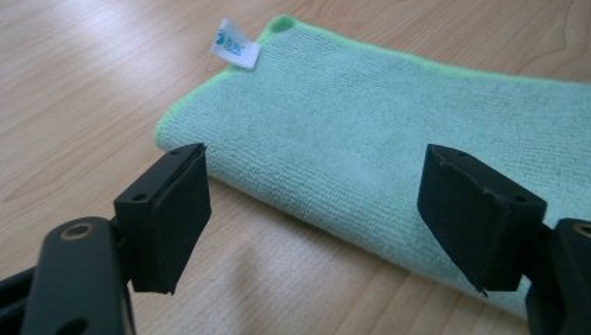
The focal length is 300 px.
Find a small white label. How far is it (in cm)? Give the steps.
Pixel: (234, 48)
Edges: (218, 35), (258, 55)
Size in pixels = sqrt((258 - 218)^2 + (55 - 35)^2) = 45 px
Actual size: about 2.6 cm
Distance = focal length * actual size / size in pixels = 300 * 2.6 / 45 = 17.3 cm
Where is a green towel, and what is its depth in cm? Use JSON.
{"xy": [317, 124], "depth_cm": 15.9}
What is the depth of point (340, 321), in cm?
11.8
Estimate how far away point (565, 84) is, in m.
0.164
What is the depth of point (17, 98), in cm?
19.0
